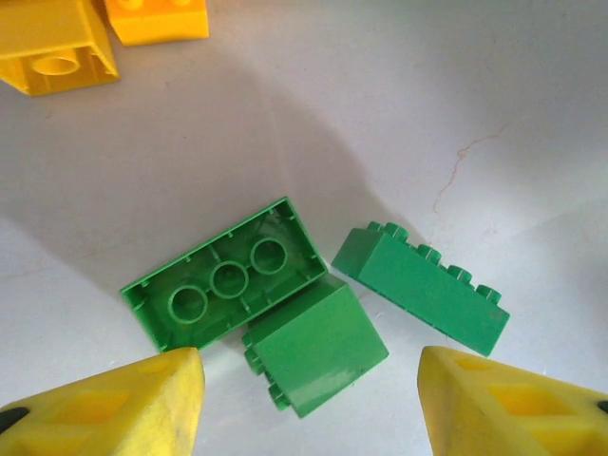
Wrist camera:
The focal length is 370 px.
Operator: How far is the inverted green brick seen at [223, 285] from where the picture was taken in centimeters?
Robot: approximately 13.1 centimeters
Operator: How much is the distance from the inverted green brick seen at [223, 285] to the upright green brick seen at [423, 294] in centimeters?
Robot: approximately 7.1 centimeters
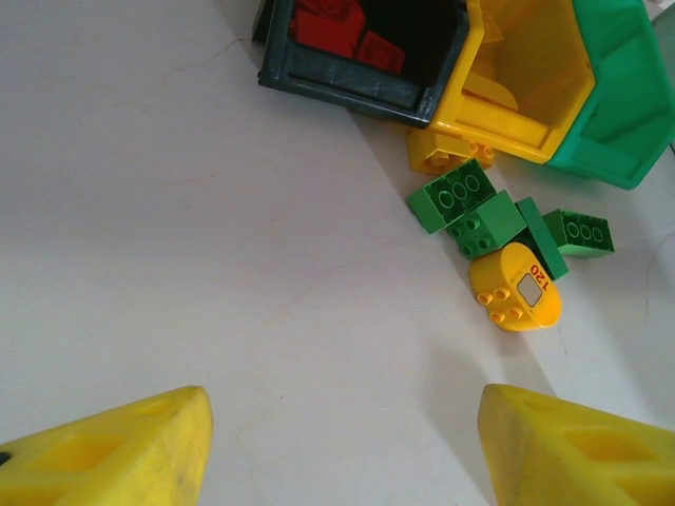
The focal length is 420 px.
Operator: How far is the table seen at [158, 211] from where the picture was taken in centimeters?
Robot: approximately 22.0 centimeters
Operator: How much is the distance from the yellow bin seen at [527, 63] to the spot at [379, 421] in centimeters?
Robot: approximately 31.8 centimeters
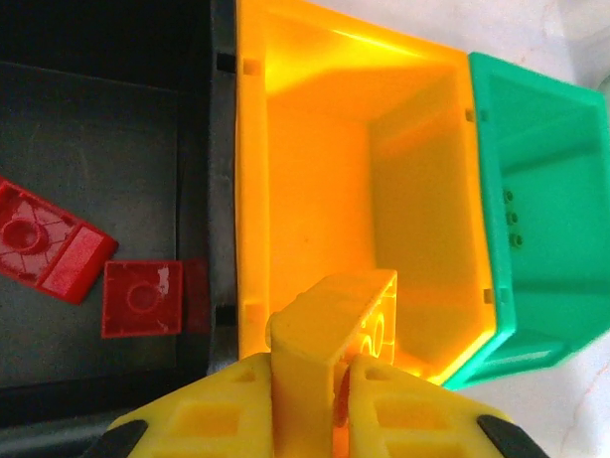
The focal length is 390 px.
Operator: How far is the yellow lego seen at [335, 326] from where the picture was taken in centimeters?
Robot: approximately 8.0 centimeters
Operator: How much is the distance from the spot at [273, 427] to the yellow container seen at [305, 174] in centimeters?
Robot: approximately 16.9 centimeters
